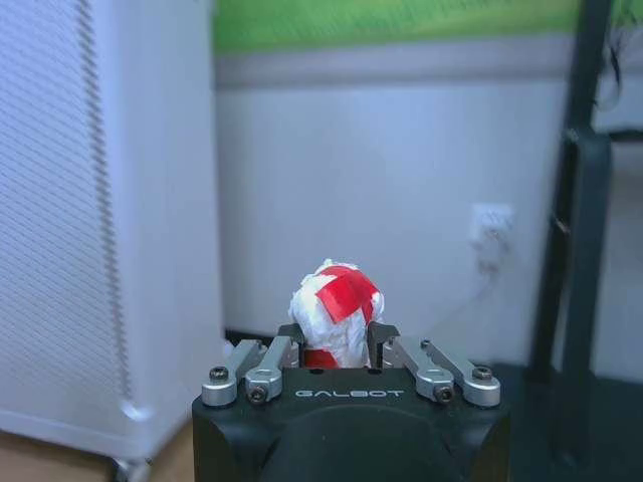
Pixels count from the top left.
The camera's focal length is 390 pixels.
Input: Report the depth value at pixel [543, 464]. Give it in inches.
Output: Roughly 23.5 inches.
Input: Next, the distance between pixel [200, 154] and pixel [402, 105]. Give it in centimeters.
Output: Roughly 44.2 centimeters.
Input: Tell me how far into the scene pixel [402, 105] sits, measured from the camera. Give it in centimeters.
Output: It's roughly 85.0 centimeters from the lens.
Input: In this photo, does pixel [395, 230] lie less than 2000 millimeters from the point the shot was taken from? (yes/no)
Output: Yes
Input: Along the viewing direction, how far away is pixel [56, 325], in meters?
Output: Roughly 0.616 meters.
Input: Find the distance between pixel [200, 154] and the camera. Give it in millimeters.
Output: Close to 716 millimeters.
